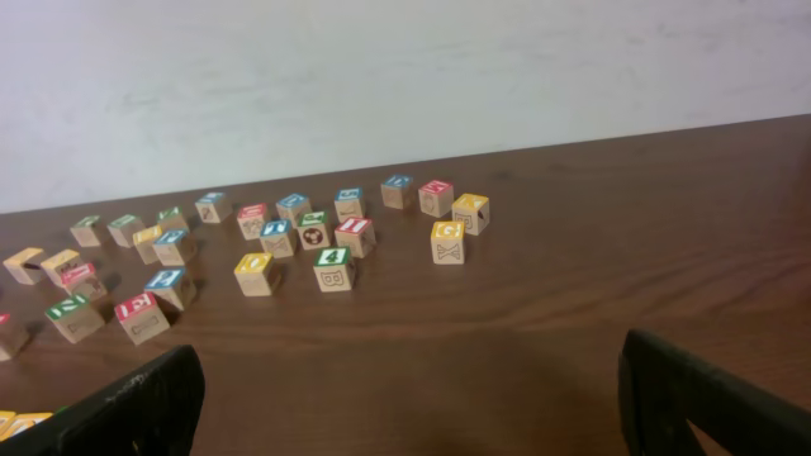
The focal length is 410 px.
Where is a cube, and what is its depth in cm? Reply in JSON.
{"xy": [449, 229], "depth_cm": 39.4}
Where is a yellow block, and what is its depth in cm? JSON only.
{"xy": [255, 261], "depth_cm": 39.5}
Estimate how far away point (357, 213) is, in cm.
48.7
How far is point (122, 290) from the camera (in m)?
0.439
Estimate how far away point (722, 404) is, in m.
0.065
